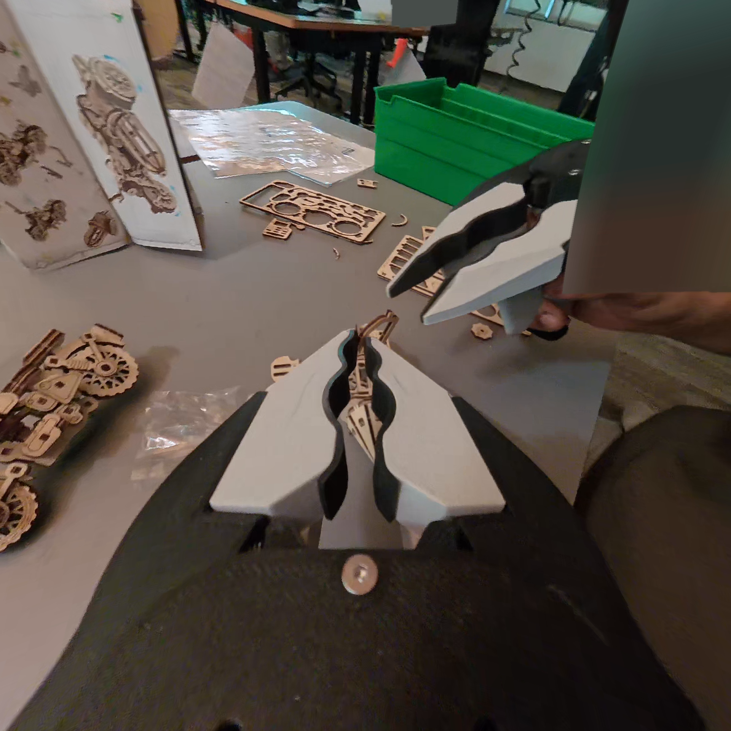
the point at [531, 467] distance from viewpoint = 7.3 cm
depth of the point at [81, 58] = 21.5 cm
the point at [504, 82] camera depth = 446.3 cm
distant one of the point at [200, 100], the point at [450, 401] = the point at [200, 100]
the point at [608, 446] distance to camera = 25.2 cm
the point at [594, 551] distance to camera = 5.8 cm
